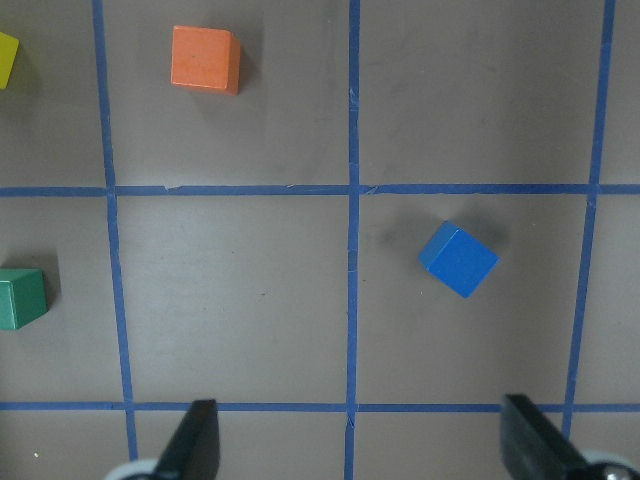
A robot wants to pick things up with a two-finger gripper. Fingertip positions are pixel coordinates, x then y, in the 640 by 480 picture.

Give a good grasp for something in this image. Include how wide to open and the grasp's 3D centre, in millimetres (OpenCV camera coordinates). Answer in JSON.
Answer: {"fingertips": [[204, 104], [215, 23]], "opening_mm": 72, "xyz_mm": [-103, -162, 428]}

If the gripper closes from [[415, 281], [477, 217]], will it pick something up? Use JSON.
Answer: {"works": true}

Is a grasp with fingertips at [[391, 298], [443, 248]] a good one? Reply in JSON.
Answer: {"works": false, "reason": "finger_hits_object"}

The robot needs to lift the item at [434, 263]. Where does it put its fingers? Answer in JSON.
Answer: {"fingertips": [[422, 278], [486, 234]]}

